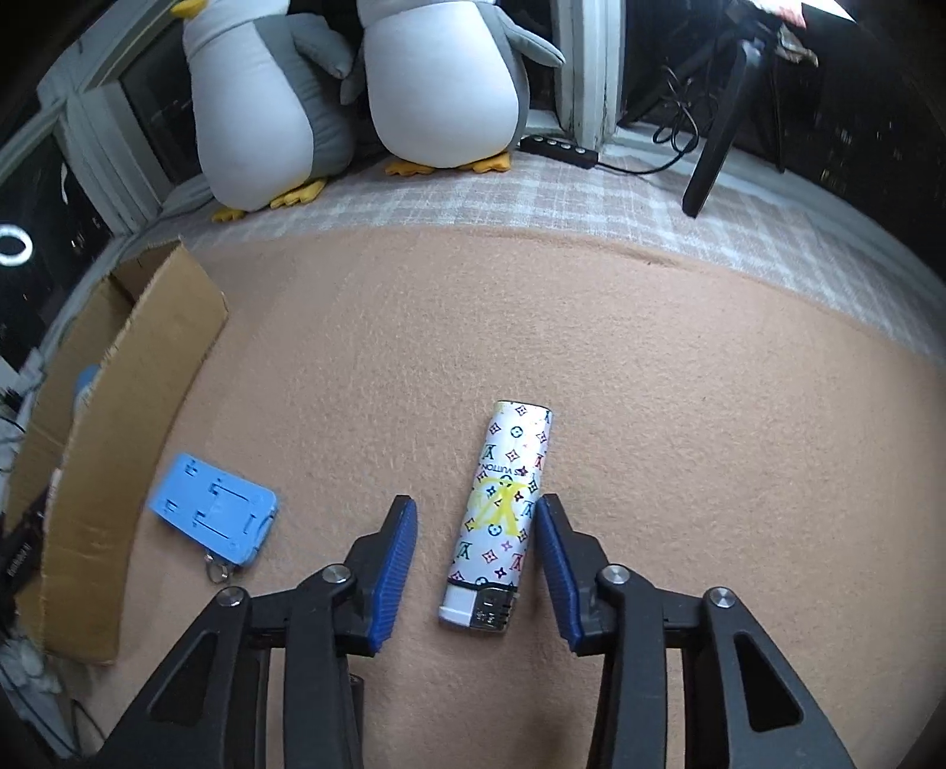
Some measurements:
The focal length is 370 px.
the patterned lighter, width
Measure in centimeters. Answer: About 2.2 cm across.
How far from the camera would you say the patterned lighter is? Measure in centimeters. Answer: Roughly 11.0 cm from the viewpoint.
